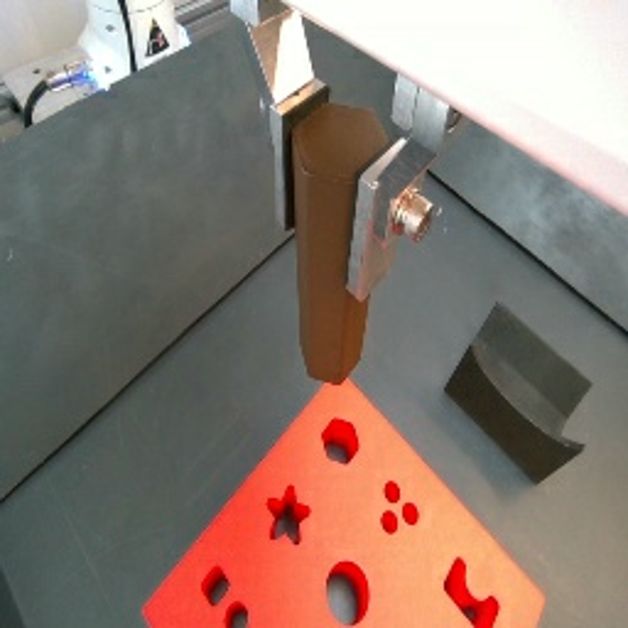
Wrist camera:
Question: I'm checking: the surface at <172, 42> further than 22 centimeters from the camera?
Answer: yes

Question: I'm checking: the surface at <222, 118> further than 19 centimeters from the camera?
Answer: yes

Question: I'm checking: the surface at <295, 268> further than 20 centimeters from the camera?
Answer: yes

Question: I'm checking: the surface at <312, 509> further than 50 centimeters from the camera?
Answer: no

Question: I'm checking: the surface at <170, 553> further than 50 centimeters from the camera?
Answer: no

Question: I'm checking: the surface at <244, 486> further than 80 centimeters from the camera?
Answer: no

